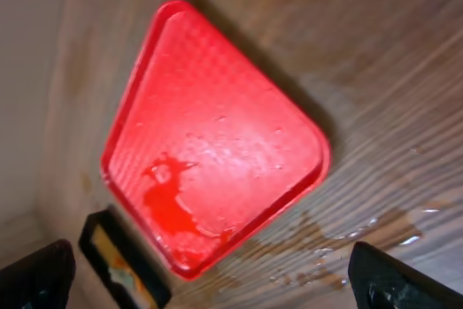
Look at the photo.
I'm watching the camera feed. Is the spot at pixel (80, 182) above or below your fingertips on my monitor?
The spot at pixel (80, 182) appears above the fingertips in the photo.
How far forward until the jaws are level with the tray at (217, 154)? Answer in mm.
294 mm more.
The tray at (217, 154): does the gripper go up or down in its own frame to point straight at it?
It's down in the gripper's frame.
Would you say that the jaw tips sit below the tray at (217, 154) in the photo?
Yes.
